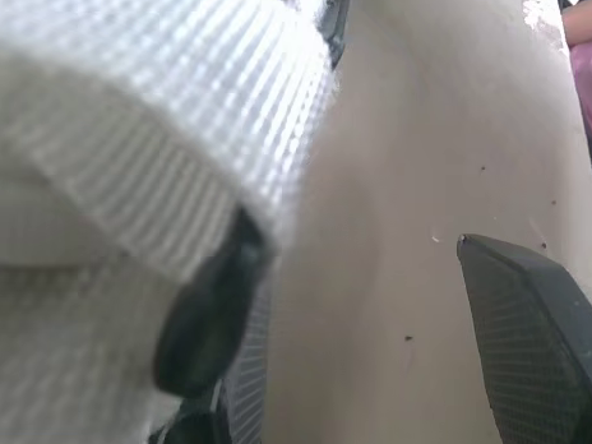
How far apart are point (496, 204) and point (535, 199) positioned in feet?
0.064

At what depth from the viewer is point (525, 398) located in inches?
2.64

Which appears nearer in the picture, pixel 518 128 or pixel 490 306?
pixel 490 306

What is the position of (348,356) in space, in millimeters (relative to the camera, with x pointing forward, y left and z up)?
(115, -12, -31)

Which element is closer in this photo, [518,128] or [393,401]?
[393,401]

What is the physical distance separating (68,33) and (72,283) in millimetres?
28

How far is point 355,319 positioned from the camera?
0.398 feet

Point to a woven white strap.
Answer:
[119,96]

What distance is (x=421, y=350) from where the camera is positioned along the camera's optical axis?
0.403 feet

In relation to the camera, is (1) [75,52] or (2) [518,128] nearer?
(1) [75,52]

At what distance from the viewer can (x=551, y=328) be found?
0.201ft

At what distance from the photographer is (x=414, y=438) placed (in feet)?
0.354

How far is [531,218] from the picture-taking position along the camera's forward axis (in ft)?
0.545

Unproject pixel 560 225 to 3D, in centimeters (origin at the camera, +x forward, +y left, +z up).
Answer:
(16.9, -9.2, -0.1)

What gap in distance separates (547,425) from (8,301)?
0.223ft

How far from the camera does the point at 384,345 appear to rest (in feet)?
0.393

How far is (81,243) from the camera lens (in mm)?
60

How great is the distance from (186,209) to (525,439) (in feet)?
0.182
